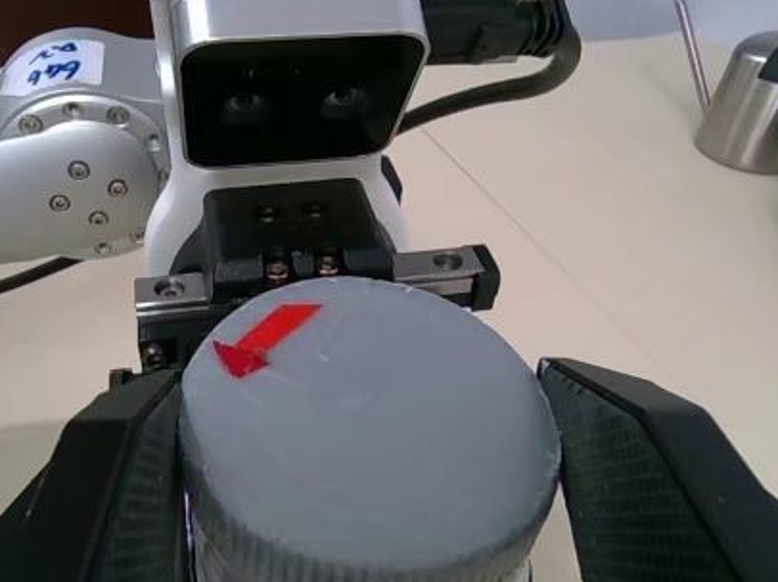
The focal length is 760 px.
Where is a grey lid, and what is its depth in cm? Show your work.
Location: (372, 475)
Edge pixels: (183, 447), (558, 447)
Size in pixels = 558 - 183 = 375 px
Actual size ≈ 4.5 cm
Depth = focal length × actual size / size in pixels = 760 × 4.5 / 375 = 9.1 cm
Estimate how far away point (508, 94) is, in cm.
20.5
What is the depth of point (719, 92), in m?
0.60
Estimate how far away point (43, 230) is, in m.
0.21
